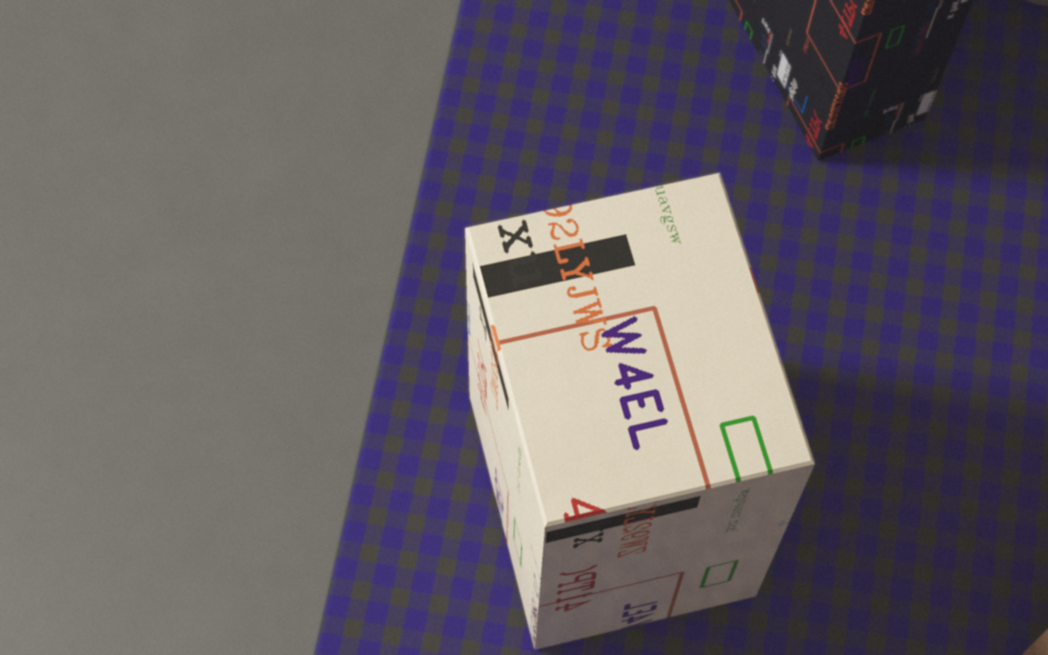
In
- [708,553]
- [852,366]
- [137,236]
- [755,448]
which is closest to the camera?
[755,448]

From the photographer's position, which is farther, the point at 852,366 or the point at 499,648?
the point at 852,366

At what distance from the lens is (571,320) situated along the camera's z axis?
1.554 feet

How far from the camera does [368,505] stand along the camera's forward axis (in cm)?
57.4

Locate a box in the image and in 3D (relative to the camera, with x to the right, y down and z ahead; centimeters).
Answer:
[630, 408], at (2.5, 1.9, 46.5)

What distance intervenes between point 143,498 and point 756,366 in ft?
3.422

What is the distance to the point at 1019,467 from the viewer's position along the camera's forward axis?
1.908 feet

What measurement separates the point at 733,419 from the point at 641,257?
1.84 inches

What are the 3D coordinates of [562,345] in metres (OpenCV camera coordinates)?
(0.009, 0.004, 0.471)

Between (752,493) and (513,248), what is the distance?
0.082 m

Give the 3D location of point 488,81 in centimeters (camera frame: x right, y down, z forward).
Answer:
(-1.1, -7.9, 63.1)

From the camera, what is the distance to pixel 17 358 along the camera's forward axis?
4.900 ft

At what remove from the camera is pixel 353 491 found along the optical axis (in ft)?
1.892

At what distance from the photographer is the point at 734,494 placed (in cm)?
46.8

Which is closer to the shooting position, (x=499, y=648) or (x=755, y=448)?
(x=755, y=448)

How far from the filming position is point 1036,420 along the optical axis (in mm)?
588

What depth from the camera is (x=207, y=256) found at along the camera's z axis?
1.530 metres
